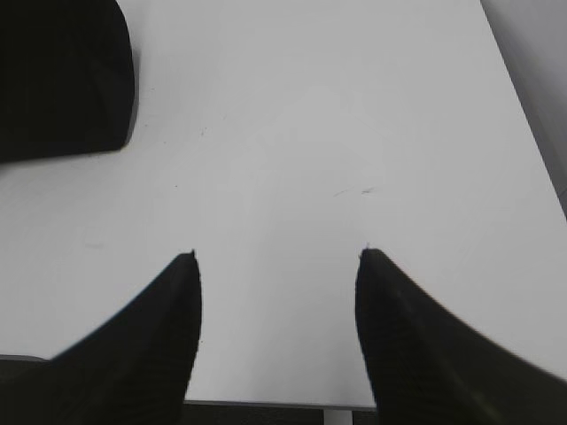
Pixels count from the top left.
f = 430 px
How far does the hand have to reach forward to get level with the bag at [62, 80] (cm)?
25 cm
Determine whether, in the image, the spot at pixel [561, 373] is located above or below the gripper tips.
below
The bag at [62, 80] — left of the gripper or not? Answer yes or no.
yes
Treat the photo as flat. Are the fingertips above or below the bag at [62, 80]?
below
